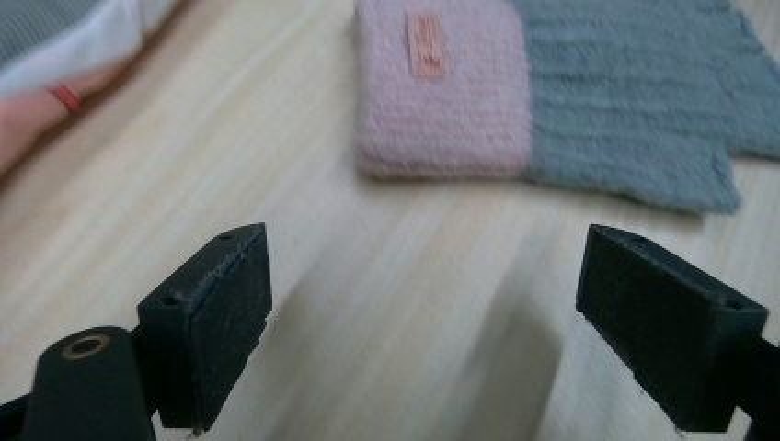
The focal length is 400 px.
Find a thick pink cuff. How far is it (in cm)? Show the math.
Location: (440, 92)
Endpoints: (361, 89), (528, 89)
Apparent size = 528 - 361 = 167 px
True size: about 5.5 cm
Distance = focal length * true size / apparent size = 400 * 5.5 / 167 = 13.2 cm
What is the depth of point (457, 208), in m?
0.124
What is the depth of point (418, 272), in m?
0.114
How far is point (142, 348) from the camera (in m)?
0.062
